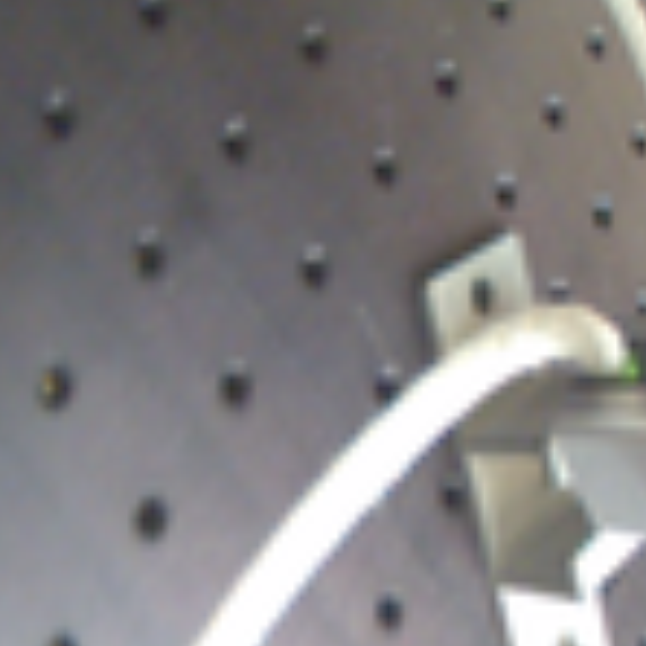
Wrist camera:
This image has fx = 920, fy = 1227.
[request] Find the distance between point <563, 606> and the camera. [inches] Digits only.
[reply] 8.3
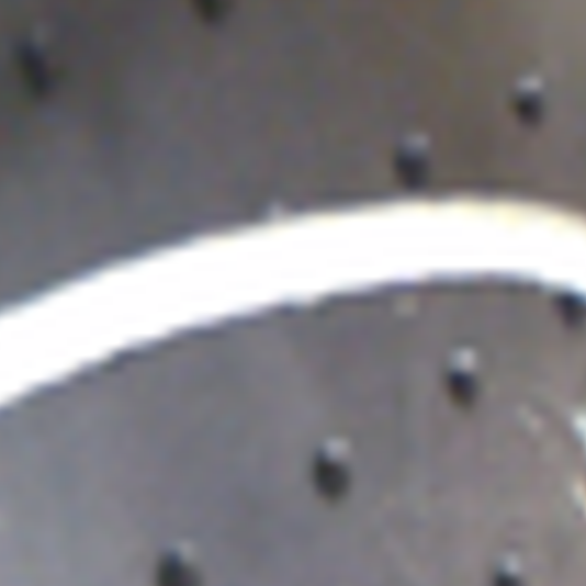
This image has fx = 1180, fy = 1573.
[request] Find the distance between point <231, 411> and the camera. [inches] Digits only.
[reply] 5.8
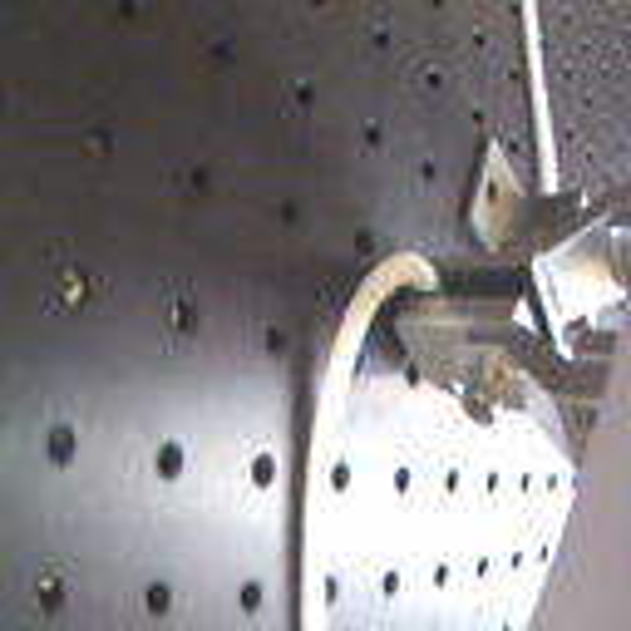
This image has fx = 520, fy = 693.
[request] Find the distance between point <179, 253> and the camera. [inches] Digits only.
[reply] 4.5
